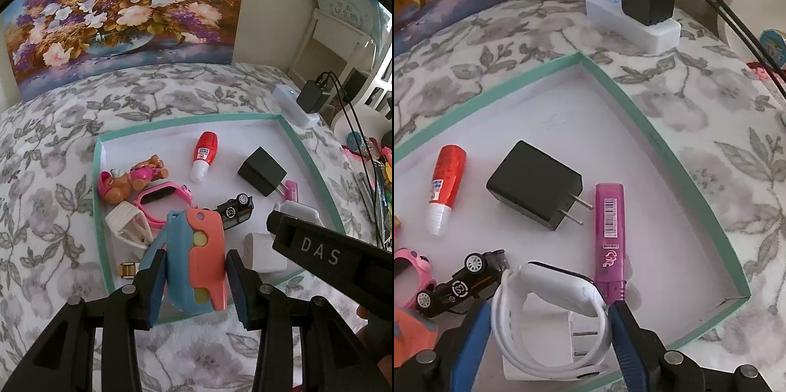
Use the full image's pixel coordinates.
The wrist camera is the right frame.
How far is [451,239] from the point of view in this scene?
0.18 meters

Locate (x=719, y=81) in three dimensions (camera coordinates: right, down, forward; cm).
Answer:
(13.6, -12.1, 23.8)

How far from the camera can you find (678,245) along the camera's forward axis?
0.17 m

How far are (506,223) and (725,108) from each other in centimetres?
22.1

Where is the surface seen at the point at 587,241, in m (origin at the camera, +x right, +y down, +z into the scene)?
(-0.002, 0.031, 0.179)

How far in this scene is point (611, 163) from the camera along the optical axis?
7.90 inches

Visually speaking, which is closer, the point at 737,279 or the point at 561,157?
the point at 737,279

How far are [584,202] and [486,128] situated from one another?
4.66 inches

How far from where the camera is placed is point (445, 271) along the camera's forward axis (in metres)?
0.17

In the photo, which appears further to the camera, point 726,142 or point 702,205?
point 726,142

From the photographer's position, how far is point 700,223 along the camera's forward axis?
6.74 inches

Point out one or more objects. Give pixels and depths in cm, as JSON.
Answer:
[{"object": "white plug", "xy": [542, 342], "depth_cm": 12.9}, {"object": "pink watch", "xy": [402, 278], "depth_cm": 17.3}, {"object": "purple marker", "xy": [609, 232], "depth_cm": 16.9}, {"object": "power strip", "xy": [634, 22], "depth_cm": 24.0}, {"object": "red bottle", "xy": [447, 184], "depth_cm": 18.4}, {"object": "black toy car", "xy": [463, 283], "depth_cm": 14.1}]

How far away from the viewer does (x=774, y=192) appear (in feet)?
0.62

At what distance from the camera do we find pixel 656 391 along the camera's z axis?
0.06 metres

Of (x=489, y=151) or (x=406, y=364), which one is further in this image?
(x=489, y=151)

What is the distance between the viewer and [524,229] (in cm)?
18.5

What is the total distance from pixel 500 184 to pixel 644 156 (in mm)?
108

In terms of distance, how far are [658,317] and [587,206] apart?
0.09 meters
